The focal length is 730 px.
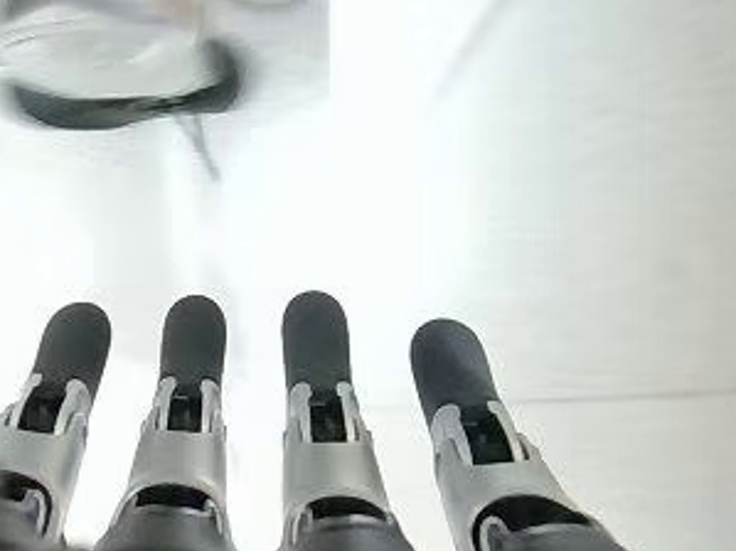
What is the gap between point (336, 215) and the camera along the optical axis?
531 mm

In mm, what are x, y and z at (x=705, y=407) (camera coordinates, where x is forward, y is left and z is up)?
(583, -231, -95)

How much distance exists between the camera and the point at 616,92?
544mm

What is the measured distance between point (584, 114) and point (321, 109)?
0.567ft

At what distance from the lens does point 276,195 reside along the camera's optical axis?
0.52m

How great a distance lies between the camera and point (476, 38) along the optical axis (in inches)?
20.75

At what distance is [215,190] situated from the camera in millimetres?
516

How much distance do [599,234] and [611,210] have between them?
1.8cm

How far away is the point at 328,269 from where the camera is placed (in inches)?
21.14

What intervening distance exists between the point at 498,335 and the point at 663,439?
14.0 centimetres

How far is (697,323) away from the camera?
0.57 m

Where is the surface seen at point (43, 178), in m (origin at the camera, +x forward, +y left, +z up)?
(0.495, 0.230, 0.073)

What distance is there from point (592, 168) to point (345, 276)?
17.6 cm

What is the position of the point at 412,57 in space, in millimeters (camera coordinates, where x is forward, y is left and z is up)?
(523, -26, 145)

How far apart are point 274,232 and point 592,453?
0.28 metres

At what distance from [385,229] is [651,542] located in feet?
1.01

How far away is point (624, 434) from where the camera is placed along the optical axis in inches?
22.87

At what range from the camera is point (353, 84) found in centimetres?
51.9
